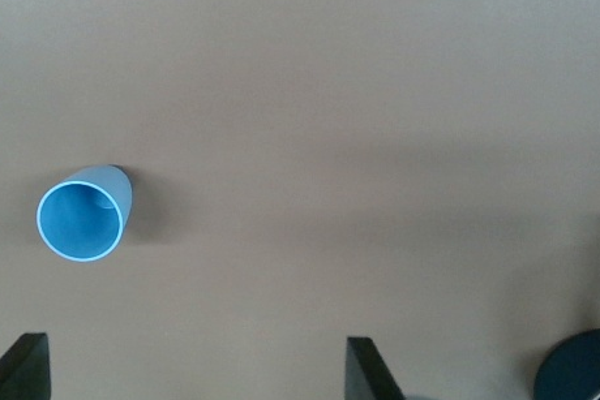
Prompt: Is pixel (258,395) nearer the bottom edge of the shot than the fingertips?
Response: yes

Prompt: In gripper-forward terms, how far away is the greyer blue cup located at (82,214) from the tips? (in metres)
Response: 0.373m

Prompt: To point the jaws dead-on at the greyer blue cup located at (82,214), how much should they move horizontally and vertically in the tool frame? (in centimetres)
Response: left 14.8cm / down 3.6cm

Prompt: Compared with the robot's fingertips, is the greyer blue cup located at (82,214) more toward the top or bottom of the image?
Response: top

